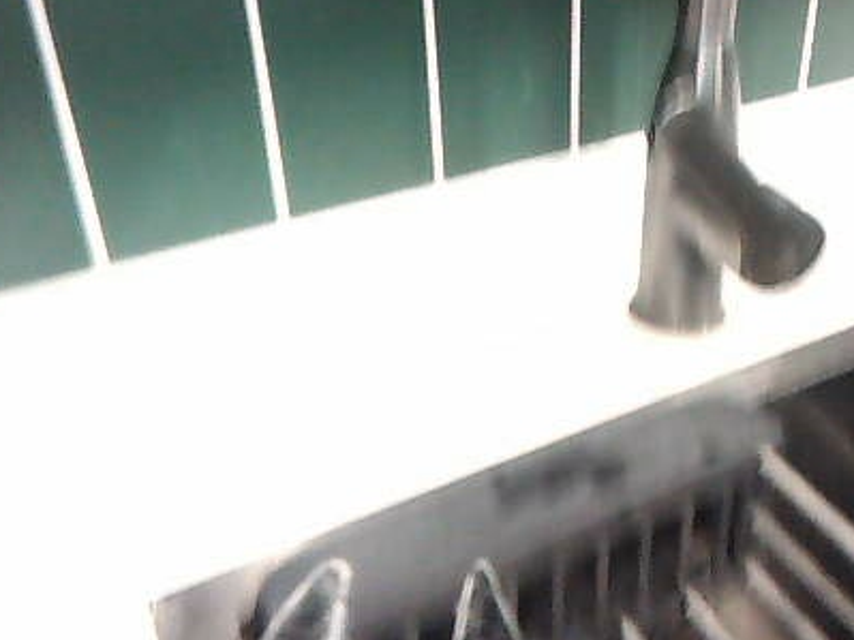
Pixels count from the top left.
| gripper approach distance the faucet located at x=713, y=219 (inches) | 10.9 |
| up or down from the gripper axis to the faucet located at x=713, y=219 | down |
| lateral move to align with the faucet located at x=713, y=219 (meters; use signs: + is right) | 0.092 |
